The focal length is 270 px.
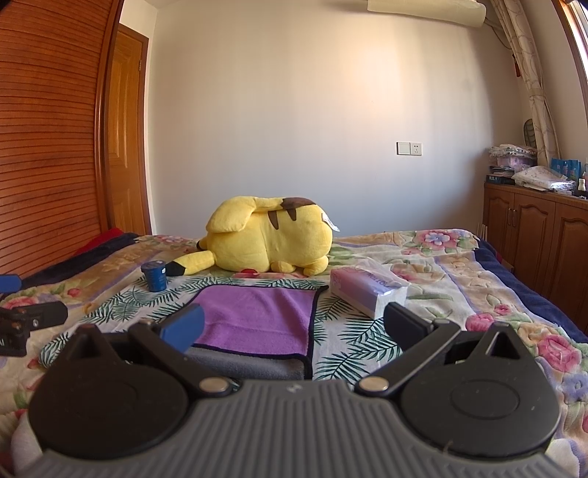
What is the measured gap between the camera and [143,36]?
1.468m

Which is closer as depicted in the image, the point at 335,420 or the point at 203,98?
the point at 335,420

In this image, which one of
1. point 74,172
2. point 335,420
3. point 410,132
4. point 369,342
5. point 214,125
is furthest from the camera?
point 214,125

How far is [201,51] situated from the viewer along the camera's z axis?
1.566 metres

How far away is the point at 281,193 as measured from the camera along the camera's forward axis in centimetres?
177.3

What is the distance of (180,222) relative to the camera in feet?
6.362

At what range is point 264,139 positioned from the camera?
5.552 feet

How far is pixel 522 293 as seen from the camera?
50.4 centimetres

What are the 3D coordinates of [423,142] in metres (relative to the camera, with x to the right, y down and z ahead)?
(0.822, -0.637, 1.542)

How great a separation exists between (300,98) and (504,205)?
145.8 centimetres

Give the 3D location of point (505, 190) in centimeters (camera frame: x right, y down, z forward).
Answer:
(126.4, -30.8, 125.9)

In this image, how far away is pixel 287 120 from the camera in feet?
5.383

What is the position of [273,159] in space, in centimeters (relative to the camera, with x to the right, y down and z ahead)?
(-14.8, -53.8, 172.0)

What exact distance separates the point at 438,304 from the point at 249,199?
1.927ft

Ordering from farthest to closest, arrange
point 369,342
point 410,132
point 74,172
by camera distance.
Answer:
point 410,132 → point 74,172 → point 369,342

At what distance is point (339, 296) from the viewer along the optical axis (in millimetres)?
568

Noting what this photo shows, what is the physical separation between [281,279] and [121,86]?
1.843 meters

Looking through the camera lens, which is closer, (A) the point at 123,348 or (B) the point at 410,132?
(A) the point at 123,348

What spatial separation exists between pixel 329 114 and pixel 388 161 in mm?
487

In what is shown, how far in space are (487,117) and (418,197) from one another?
0.809m

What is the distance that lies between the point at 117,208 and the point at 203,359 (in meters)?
1.650

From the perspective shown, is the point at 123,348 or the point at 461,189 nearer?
the point at 123,348

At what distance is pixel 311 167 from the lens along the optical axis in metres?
1.699
